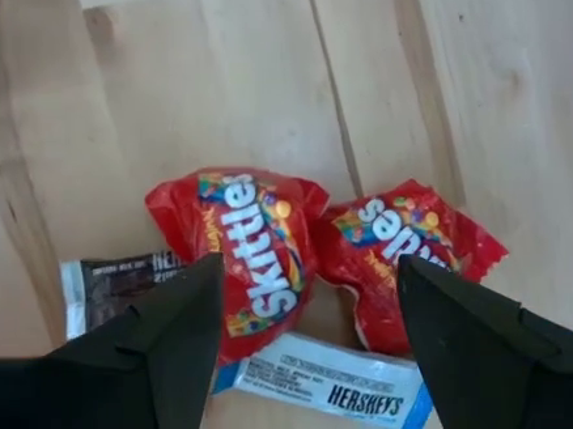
Keeping the blue-and-white bar at (335, 383) where it is, which way must the dark bar at (111, 287) be moved to reach it, right or left?
(1) right (2) left

1

For the blue-and-white bar at (335, 383) to reach the dark bar at (111, 287), which vertical direction in the image does it need to move?
(1) up (2) down

1

